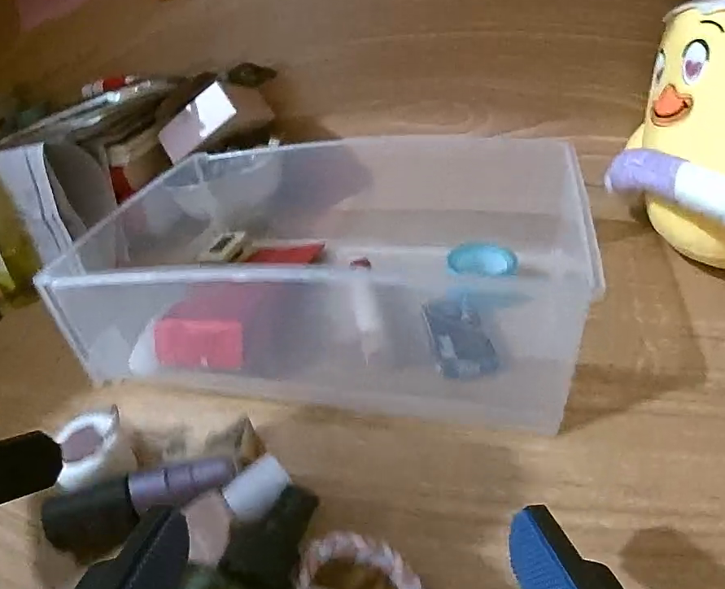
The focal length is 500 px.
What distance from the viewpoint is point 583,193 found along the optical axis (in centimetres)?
20.7

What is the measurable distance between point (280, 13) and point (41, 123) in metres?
0.232

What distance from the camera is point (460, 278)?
16.0 centimetres

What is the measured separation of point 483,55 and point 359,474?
0.327 metres

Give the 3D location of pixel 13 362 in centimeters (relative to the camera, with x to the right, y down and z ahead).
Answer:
(-26.2, 4.0, 31.1)

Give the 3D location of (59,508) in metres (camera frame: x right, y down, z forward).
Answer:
(-0.122, 0.080, 0.161)

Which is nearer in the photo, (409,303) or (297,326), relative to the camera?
(409,303)

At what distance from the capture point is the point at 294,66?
1.315 ft

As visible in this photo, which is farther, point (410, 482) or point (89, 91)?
point (89, 91)

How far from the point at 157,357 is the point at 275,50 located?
0.293 m

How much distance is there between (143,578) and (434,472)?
12.9cm

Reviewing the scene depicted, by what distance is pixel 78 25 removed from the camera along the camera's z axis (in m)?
0.406

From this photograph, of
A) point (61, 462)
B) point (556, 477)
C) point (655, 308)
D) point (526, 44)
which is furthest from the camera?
point (526, 44)

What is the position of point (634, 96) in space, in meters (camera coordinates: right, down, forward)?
(0.213, -0.167, 0.337)

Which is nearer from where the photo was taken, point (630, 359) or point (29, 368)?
point (630, 359)

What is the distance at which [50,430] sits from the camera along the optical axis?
23.9 cm

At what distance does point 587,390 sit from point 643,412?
2.8 cm

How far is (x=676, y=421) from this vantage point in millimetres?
183

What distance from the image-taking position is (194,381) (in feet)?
0.796

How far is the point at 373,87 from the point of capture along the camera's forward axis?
1.303 feet

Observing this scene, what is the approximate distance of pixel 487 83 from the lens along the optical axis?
37.0 centimetres

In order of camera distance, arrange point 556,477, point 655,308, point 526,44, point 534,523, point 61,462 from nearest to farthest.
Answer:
1. point 534,523
2. point 61,462
3. point 556,477
4. point 655,308
5. point 526,44

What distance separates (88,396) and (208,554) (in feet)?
0.526
